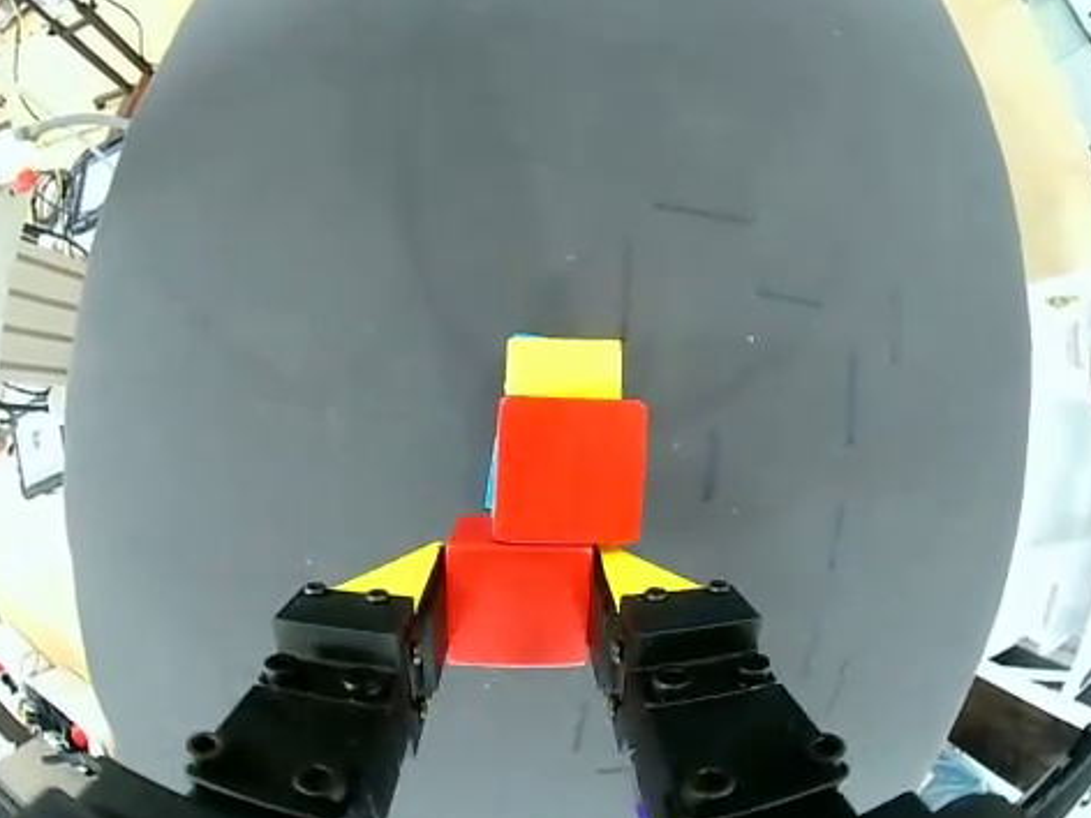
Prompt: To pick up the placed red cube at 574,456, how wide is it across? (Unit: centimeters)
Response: 2.9 cm

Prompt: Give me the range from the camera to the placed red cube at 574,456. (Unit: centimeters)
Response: 9.5 cm

